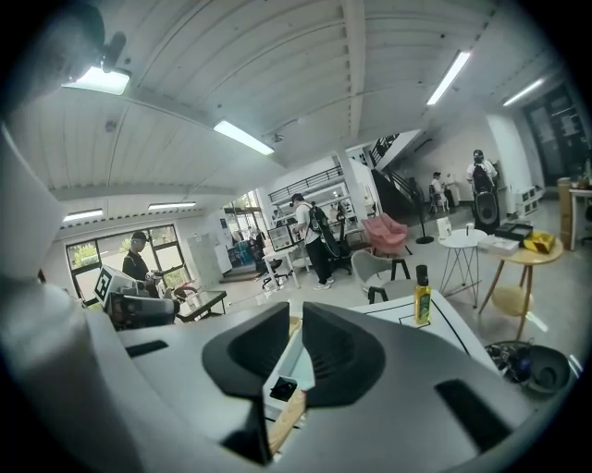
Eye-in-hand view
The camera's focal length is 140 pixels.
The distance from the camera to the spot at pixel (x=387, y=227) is 8.2 ft.
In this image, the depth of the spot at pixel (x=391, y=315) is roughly 1.4 ft.
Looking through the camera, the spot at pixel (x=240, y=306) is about 7.9 ft away.
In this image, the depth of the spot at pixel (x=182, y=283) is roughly 12.4 ft.
